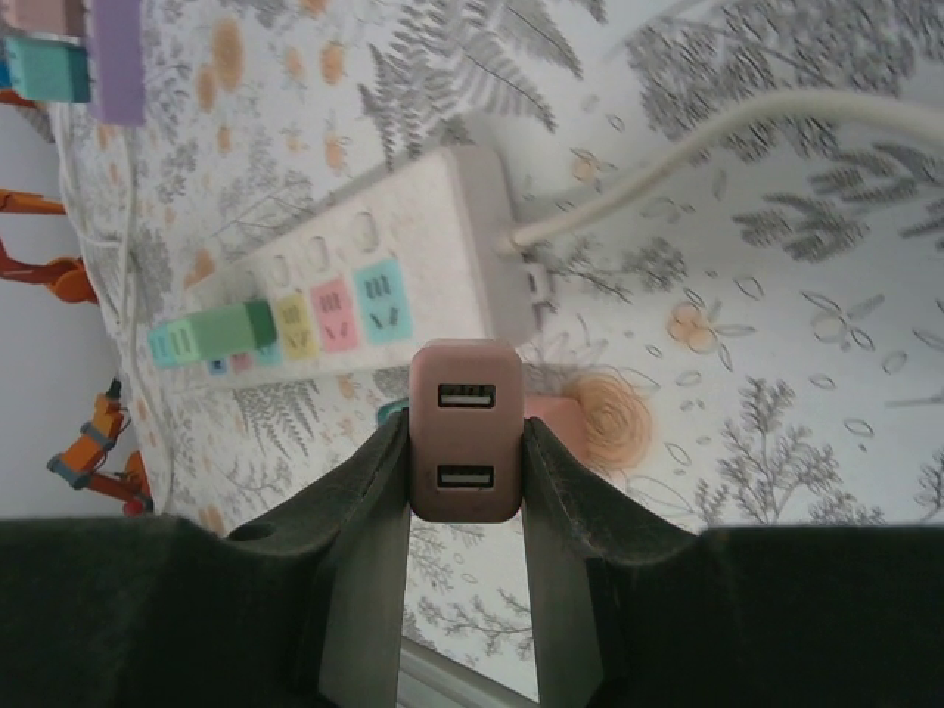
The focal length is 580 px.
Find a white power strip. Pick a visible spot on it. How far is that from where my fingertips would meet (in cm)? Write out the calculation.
Where the fingertips would meet: pixel (468, 426), depth ≈ 14.9 cm
White power strip: pixel (398, 269), depth ≈ 24.0 cm
Ahead = object depth − fingertip depth = 24.0 − 14.9 = 9.1 cm
Right of the fingertips ≈ -3.0 cm
Down from the fingertips ≈ -5.3 cm
Straight-line distance = √(ahead² + right² + down²) = √(9.1² + (-3.0)² + (-5.3)²) = 10.9 cm
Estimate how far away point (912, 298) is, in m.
0.146
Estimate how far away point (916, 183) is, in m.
0.141
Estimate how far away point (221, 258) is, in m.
0.434
